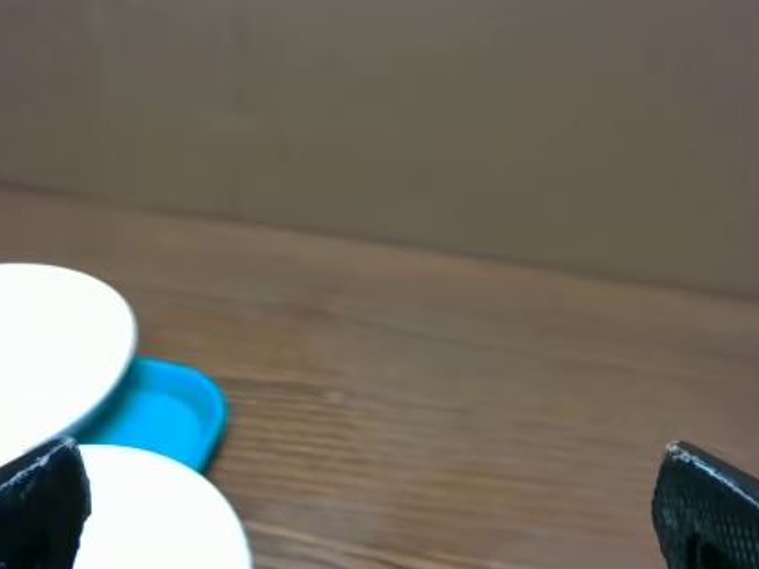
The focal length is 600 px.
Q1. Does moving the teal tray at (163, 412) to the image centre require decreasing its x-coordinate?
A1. No.

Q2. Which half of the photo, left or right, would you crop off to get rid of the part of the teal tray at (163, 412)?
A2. Left.

